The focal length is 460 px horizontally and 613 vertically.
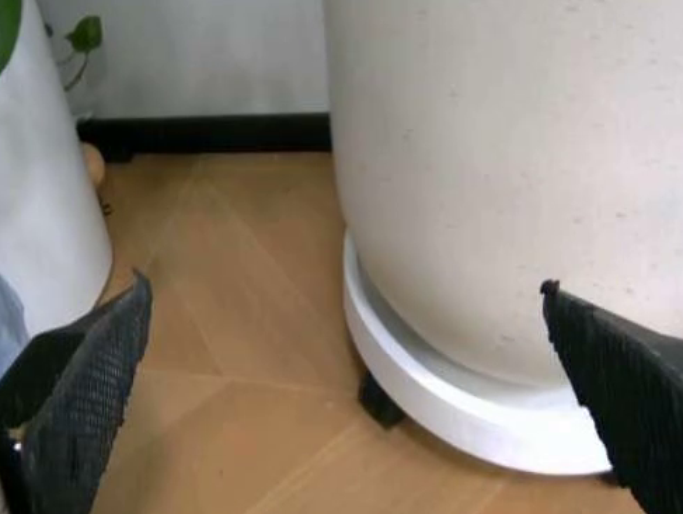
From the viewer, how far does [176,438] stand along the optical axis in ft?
1.758

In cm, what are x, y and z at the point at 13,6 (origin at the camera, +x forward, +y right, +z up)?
(35.3, -26.9, 15.5)

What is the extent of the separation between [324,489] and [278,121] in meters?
0.587

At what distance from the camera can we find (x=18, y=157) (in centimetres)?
52.7

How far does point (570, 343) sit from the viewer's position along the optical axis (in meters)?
0.112

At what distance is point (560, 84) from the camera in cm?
27.3

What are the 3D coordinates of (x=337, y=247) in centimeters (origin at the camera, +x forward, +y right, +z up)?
(74.7, -0.8, 1.0)

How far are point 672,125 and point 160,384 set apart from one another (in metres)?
0.565

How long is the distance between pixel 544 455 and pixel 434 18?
30.8cm

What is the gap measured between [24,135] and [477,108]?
532 mm

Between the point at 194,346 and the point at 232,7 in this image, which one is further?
the point at 232,7

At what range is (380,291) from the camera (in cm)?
47.3

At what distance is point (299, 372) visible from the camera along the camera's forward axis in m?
0.594

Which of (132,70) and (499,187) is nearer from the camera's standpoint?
(499,187)

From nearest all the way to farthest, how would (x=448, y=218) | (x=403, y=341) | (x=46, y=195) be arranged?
1. (x=448, y=218)
2. (x=403, y=341)
3. (x=46, y=195)

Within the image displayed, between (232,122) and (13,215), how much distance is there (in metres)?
0.464

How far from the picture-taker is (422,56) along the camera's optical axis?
0.313 meters

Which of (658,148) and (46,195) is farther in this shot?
(46,195)

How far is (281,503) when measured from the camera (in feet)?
1.591

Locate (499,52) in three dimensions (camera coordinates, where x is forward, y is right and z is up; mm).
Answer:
(279, 92, 89)

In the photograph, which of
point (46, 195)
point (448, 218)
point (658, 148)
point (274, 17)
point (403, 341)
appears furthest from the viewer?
point (274, 17)

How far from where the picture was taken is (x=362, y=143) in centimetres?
40.3

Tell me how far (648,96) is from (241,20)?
715 millimetres
